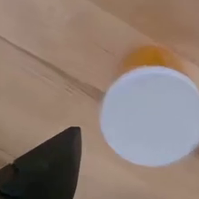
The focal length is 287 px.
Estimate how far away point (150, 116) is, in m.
0.12
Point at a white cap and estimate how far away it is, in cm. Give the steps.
Pixel: (153, 115)
Edge pixels: (105, 140), (192, 81)
Apparent size = sqrt((192 - 105)^2 + (140 - 81)^2) = 105 px
Physical size: about 4.5 cm
Distance from the camera = focal length * physical size / apparent size = 287 * 4.5 / 105 = 12.3 cm
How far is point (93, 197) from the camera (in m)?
0.22
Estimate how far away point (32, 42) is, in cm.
17.9
